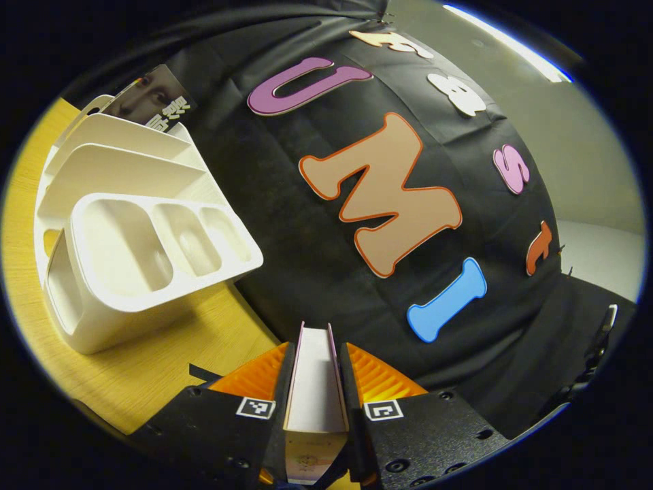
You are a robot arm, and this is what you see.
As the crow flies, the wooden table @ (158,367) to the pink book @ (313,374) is 0.231 m.
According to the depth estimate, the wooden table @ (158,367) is 0.167 m from the camera.
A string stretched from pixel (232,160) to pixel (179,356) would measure 0.480 m.
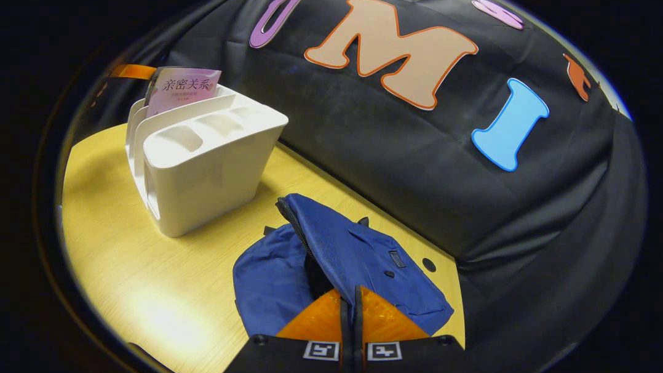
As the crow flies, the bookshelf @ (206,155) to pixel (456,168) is 0.532 m.
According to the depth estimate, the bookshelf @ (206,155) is 0.213 m from the camera.
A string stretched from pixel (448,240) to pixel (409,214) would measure 0.173 m.
